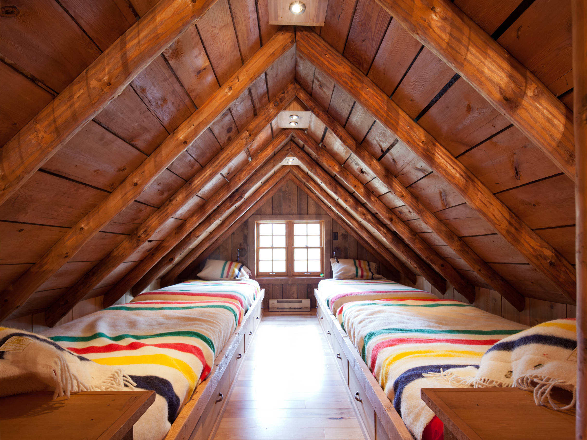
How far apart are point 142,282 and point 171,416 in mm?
2580

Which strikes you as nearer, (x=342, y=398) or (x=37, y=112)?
(x=37, y=112)

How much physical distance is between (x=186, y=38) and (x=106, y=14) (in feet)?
1.10

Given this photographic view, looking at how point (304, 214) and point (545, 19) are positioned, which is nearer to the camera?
point (545, 19)

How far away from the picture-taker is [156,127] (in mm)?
1611

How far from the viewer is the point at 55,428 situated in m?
0.80

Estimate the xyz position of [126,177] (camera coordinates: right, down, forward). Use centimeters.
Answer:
(-83, -21, 171)

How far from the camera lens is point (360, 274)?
4.71 m

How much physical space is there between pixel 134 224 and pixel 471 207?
6.58 feet

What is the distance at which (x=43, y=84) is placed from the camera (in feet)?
3.51

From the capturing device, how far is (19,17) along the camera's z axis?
88 cm

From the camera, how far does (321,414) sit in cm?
226

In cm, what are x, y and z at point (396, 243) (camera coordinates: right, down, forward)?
(101, 23, 338)

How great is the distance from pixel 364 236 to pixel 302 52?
112 inches

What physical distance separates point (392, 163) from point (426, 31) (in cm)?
111

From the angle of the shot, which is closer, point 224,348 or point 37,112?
point 37,112

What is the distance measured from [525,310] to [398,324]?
1088 millimetres

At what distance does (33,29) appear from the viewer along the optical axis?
0.92m

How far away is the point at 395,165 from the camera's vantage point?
2.13 metres

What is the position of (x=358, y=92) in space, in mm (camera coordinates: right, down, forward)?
(317, -617, 1663)

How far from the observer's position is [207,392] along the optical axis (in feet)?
5.45

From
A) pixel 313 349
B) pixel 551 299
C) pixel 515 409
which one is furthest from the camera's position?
pixel 313 349

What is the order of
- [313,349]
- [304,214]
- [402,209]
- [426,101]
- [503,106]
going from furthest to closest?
1. [304,214]
2. [313,349]
3. [402,209]
4. [426,101]
5. [503,106]
